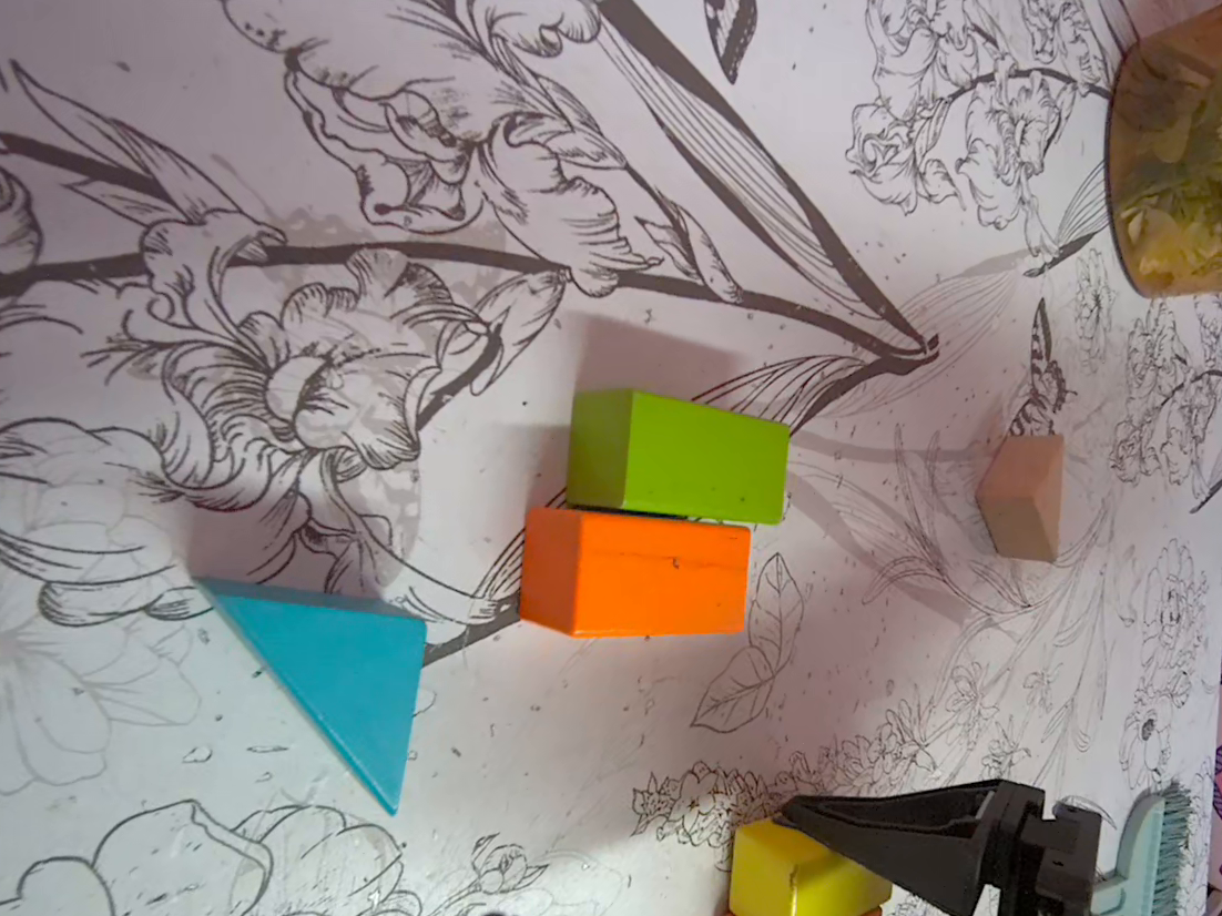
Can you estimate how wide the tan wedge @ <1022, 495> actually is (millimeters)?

approximately 39 millimeters

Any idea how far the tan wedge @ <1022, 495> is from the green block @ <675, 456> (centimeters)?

approximately 21.2 centimeters

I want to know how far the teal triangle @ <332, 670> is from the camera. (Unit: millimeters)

approximately 151 millimeters

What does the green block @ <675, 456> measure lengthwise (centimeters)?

approximately 6.6 centimeters

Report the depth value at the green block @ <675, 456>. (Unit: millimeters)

approximately 205 millimeters

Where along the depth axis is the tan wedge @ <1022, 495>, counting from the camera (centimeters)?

approximately 34.9 centimeters

